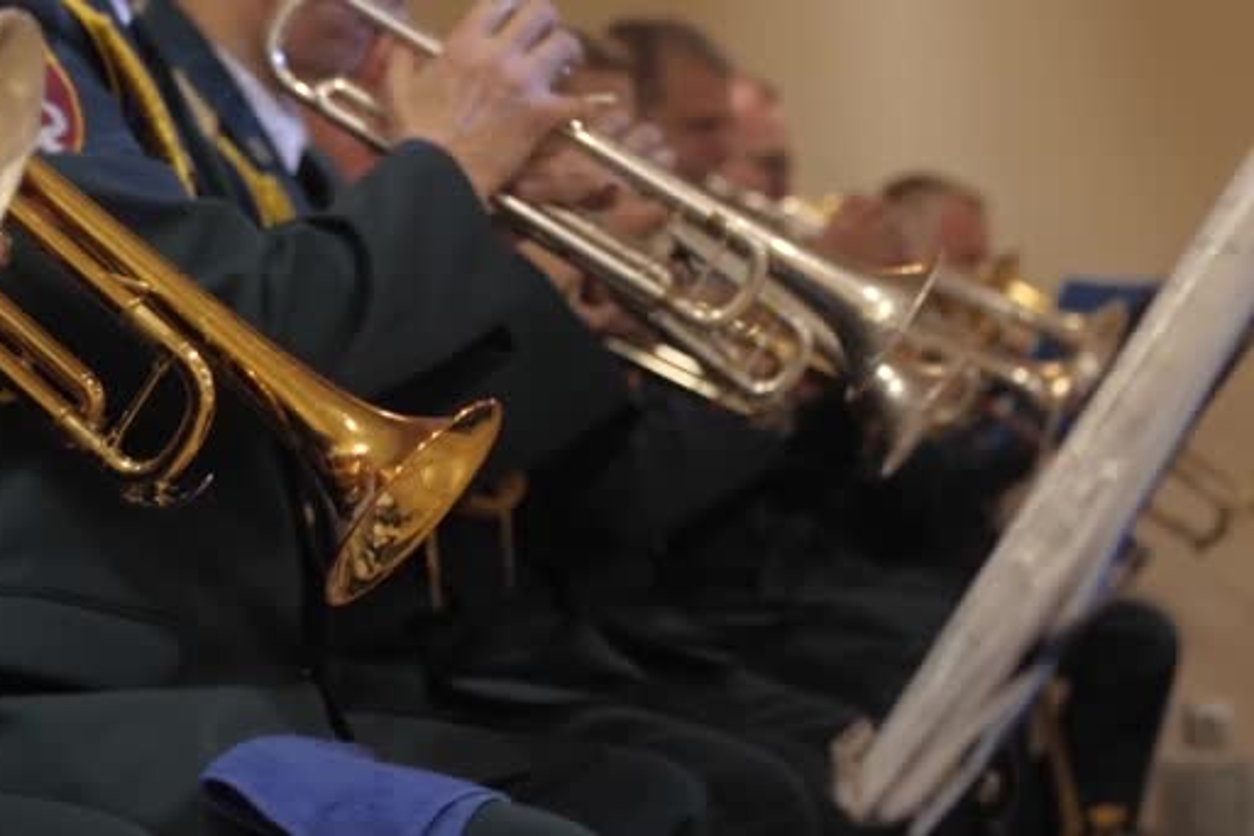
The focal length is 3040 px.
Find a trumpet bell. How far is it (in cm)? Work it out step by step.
Location: (402, 490)
Endpoints: (326, 600), (480, 402)
Apparent span = √((480 − 326)² + (600 − 402)²) = 251 px
Physical span ≈ 12.0 cm
Depth = focal length × physical span / apparent span = 3040 × 12.0 / 251 = 145.3 cm
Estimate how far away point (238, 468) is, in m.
1.527
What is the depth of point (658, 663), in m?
1.975
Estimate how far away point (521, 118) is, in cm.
168.0
